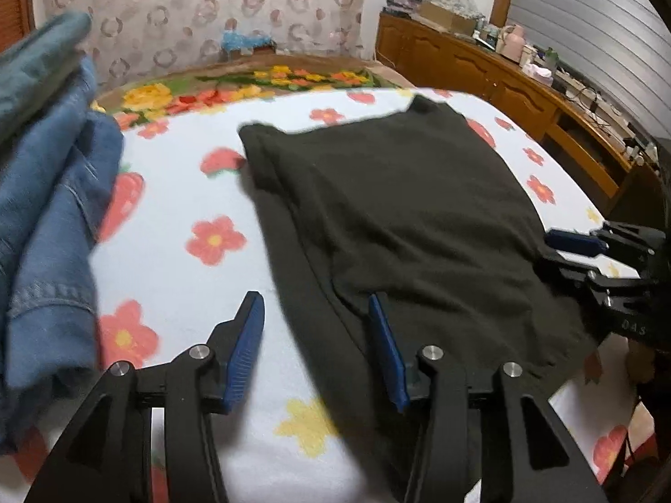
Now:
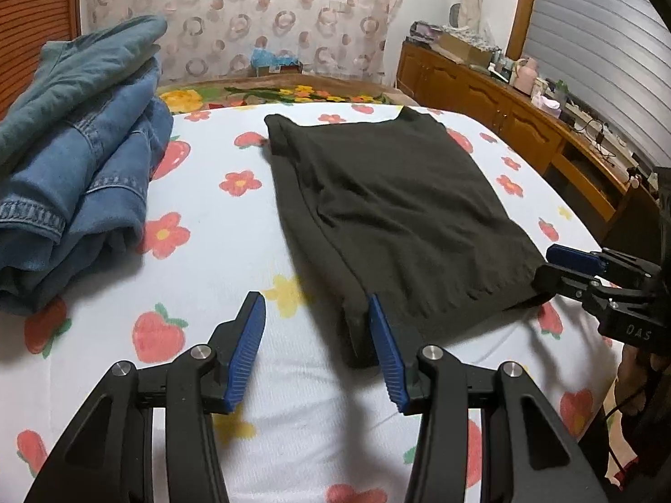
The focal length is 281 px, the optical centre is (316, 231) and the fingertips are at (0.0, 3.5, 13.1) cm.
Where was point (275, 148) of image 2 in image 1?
[259, 179]
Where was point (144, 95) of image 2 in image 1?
[63, 130]
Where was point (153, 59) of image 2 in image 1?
[78, 71]
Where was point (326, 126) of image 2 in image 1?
[324, 130]
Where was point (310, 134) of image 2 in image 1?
[304, 147]
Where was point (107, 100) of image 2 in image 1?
[7, 162]
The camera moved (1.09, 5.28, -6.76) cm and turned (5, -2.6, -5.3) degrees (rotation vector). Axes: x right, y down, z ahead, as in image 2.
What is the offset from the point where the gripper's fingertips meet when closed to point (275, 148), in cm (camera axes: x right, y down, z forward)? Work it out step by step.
Match in image 1: (259, 179)
Lens distortion: small
With the camera's turn undone = (259, 179) rotated by (-5, 2.6, 5.3) degrees = (277, 200)
Disparity in y = 200 − 148 = 52 px
Pixels from centre = 200 − 231 = -31 px
Depth = (focal length × move down − pixels from centre × move ahead) ÷ disparity = (281 × 5.28 − (-31) × (-6.76)) ÷ 52 = (1483.68 − 209.56) ÷ 52 = 1274.12 ÷ 52 = 24.5 cm
Right of the camera ≈ -3.7 cm
Down from the camera ≈ -7.5 cm
Offset = (right, down, depth) − fingertips = (-3.7, -7.5, 24.5) − (0.0, 3.5, 13.1) = (-3.7, -11.0, 11.4) cm
If I closed now, would that point be between the fingertips? no
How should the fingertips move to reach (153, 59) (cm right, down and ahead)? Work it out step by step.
Match in image 1: (78, 71)
Lens distortion: too large to triangulate
Depth ≈ 19.7 cm
Right of the camera ≈ -15.7 cm
Down from the camera ≈ -16.5 cm
Offset = (right, down, depth) − fingertips = (-15.7, -16.5, 19.7) − (0.0, 3.5, 13.1) = (-15.7, -20.0, 6.6) cm
If I closed now, would that point be between the fingertips? no
